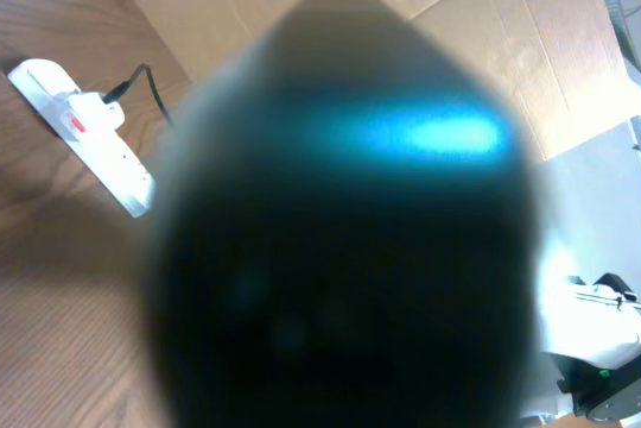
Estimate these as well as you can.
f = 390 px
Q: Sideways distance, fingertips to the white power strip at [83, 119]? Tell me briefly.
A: My estimate is 0.276 meters to the left.
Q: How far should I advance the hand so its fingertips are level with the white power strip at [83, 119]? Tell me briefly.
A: 0.354 meters.
